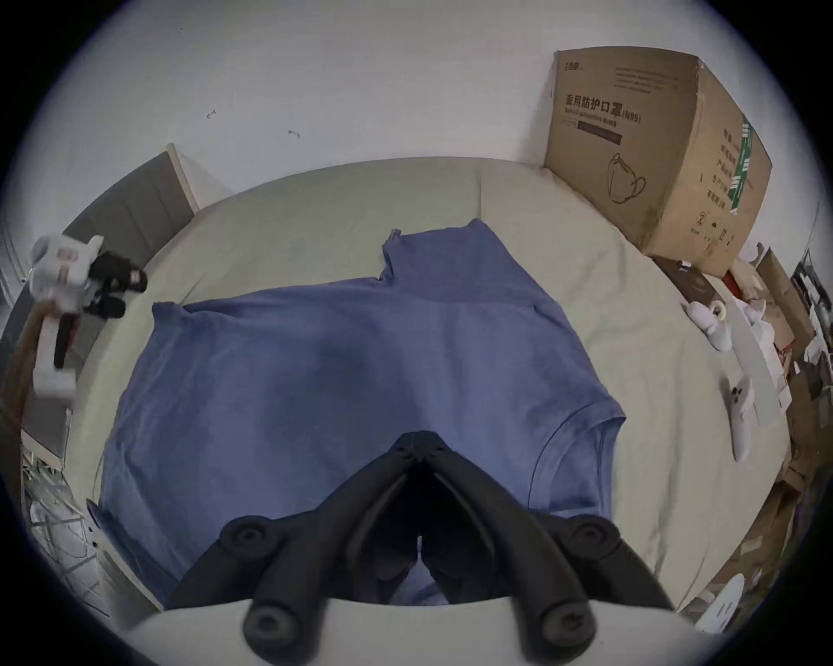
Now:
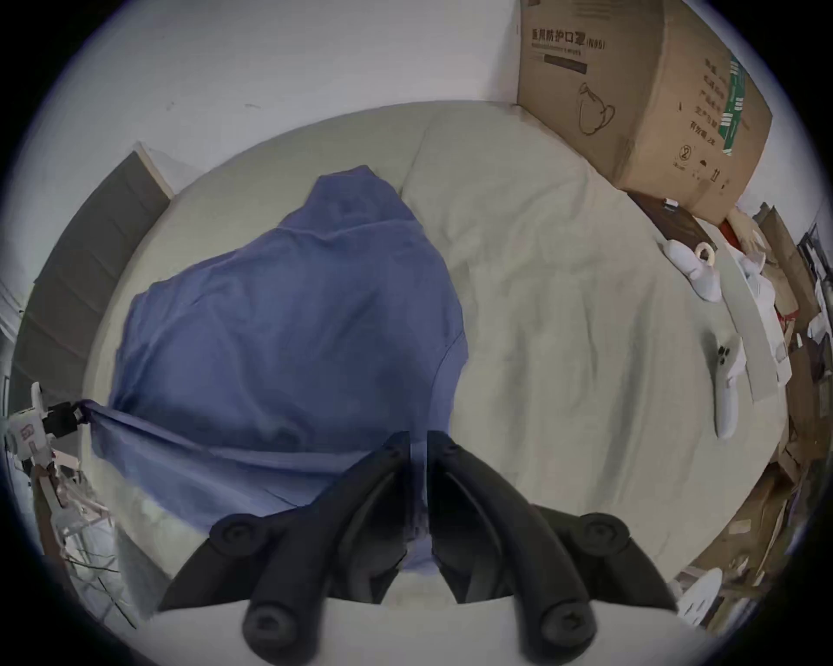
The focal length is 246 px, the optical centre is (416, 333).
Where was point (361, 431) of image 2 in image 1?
hidden
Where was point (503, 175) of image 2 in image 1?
[559, 244]
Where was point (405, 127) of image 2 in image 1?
[455, 184]
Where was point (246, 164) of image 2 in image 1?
[286, 195]
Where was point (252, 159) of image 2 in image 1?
[293, 191]
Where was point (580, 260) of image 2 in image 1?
[631, 327]
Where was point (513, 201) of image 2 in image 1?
[573, 271]
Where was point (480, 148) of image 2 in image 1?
[531, 214]
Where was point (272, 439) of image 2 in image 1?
hidden
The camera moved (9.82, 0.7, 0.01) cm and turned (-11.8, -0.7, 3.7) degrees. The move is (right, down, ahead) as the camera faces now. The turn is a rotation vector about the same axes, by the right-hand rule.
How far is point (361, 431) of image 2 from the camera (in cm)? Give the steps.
Same point in image 1: hidden, so can't triangulate
Estimated depth ≈ 16.5 cm
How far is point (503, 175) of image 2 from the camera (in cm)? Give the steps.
Same point in image 1: (559, 244)
Lens distortion: too large to triangulate
Estimated depth ≈ 31.0 cm
